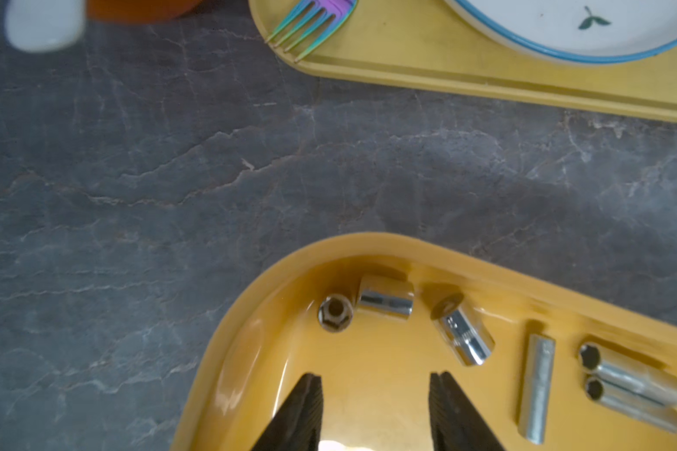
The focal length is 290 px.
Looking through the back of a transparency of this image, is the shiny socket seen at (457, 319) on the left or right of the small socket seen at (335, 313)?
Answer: left
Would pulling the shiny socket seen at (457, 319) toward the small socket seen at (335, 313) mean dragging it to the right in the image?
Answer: no
